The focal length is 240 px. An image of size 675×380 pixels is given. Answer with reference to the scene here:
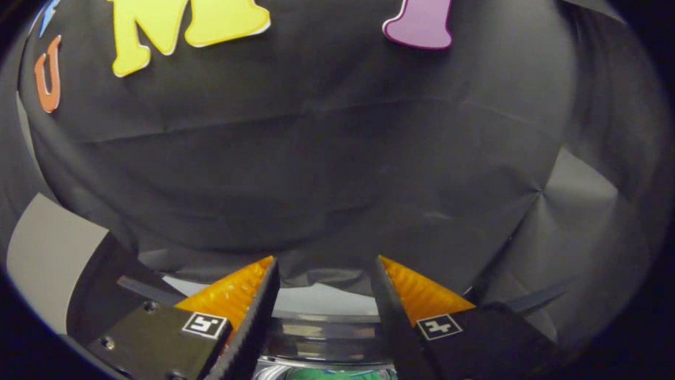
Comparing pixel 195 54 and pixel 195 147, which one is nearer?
pixel 195 54

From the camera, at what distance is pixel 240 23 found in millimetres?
257

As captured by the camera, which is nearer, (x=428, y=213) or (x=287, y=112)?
(x=287, y=112)

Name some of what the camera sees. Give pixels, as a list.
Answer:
- pale grey panel (50, 255)

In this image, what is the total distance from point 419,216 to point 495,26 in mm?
503

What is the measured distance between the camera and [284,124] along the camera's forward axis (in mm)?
410

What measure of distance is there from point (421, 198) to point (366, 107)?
26.6 centimetres

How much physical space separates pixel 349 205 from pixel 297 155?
0.602 feet

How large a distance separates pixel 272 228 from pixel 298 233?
0.240ft

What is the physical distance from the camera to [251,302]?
0.099 m

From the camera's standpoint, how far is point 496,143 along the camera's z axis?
371 mm

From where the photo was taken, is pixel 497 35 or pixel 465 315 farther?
pixel 497 35

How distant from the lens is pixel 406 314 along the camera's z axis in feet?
0.292

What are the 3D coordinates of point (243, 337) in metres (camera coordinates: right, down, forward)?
(-0.036, 0.068, 0.070)

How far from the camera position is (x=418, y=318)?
0.276 feet

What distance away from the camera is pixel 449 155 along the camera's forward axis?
42.7cm

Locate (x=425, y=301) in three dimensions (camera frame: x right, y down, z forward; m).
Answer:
(0.044, 0.064, 0.099)

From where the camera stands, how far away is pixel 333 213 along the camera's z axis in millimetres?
571
